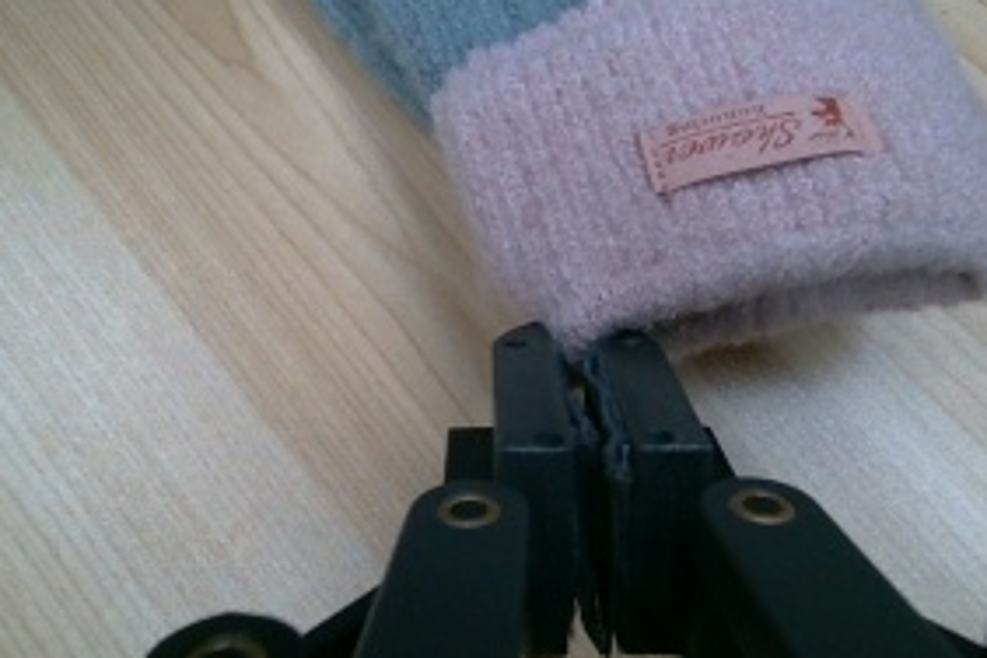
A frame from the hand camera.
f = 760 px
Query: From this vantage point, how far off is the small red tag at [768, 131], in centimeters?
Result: 10.5 cm
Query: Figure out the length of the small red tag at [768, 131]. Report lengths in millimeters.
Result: 31 mm
